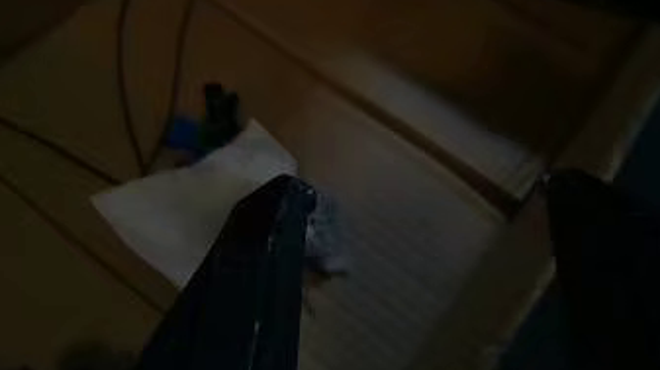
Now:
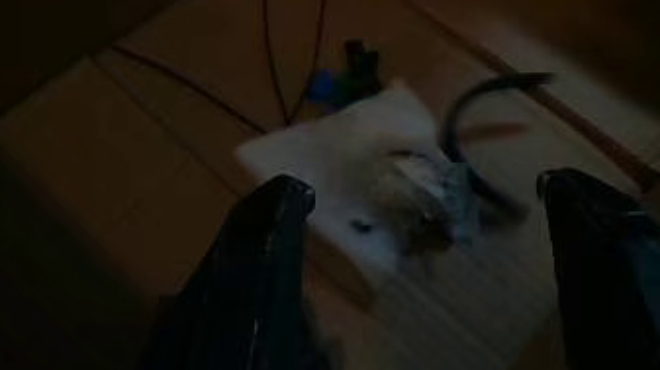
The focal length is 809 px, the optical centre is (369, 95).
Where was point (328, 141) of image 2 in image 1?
[182, 191]
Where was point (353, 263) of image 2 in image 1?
hidden
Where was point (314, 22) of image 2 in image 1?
[171, 66]
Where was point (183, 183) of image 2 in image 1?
[30, 244]
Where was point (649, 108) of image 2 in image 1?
[511, 137]
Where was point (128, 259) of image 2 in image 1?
out of view
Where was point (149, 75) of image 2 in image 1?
out of view
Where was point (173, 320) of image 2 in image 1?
on the gripper
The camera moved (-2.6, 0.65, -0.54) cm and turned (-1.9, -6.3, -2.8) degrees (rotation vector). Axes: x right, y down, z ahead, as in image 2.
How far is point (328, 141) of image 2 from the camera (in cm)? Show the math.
Match in image 1: (182, 191)
Lens distortion: small
Without the rotation = (182, 191) rotated by (1.9, 6.3, 2.8) degrees = (270, 155)
Shift in x = 270 - 328 = -58 px
Pixels from centre = 270 - 369 = -99 px
Depth = (focal length * move right - pixels from centre * move ahead) / shift = (809 * (-2.6) - (-99) * (-0.54)) / (-58) = (-2103.4 - 53.46) / (-58) = -2156.86 / (-58) = 37.2 cm
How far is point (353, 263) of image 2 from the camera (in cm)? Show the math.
Match in image 1: hidden, so can't triangulate
Depth by eye: about 35.5 cm
